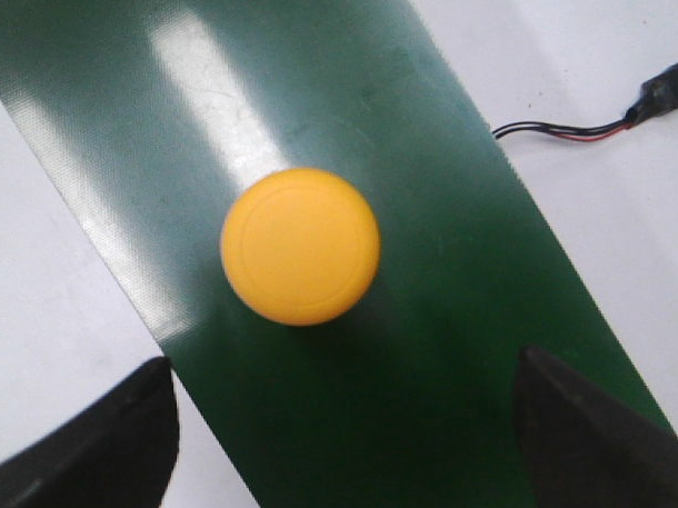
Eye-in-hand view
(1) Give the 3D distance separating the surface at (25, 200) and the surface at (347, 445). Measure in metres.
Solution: 0.193 metres.
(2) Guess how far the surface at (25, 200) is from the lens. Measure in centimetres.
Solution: 26.8 centimetres.
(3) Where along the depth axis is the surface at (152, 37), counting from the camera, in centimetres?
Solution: 20.2 centimetres.
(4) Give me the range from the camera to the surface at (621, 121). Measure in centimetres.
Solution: 27.8 centimetres.
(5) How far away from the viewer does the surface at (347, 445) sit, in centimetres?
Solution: 20.7 centimetres.
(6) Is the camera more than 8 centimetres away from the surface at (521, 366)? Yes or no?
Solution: Yes.
